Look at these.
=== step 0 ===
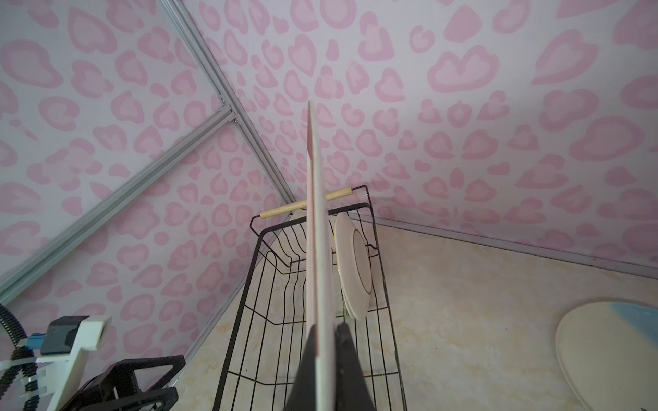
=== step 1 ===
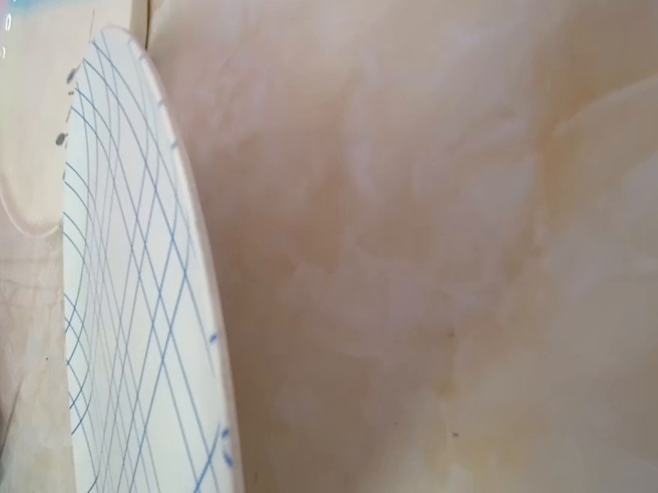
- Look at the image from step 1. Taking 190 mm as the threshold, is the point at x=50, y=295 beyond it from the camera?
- yep
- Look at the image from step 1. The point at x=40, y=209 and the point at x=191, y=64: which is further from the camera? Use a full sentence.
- Between the point at x=40, y=209 and the point at x=191, y=64, the more distant from the lens is the point at x=40, y=209.
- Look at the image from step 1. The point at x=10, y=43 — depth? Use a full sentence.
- In camera coordinates, the point at x=10, y=43 has a depth of 360 mm.
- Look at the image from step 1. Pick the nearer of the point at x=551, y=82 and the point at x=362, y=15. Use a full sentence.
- From the camera's viewpoint, the closer of the point at x=551, y=82 and the point at x=362, y=15 is the point at x=551, y=82.
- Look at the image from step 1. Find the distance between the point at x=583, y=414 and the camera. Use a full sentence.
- The point at x=583, y=414 lies at roughly 126 mm from the camera.
